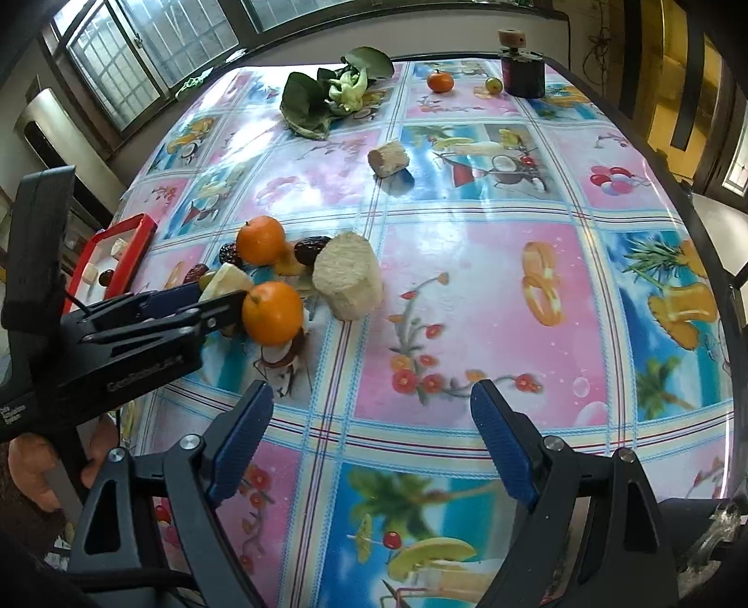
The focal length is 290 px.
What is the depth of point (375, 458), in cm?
12.0
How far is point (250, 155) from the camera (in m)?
0.31
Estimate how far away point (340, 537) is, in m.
0.10
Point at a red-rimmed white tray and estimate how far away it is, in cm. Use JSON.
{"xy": [125, 269], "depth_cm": 24.6}
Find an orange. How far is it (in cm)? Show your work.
Pixel: (271, 309)
Endpoints: (272, 281), (272, 345)
Span in the image = 345 − 281 = 64 px
Real span ≈ 3.4 cm
Depth = focal length × real span ÷ span in the image = 290 × 3.4 ÷ 64 = 15.4 cm
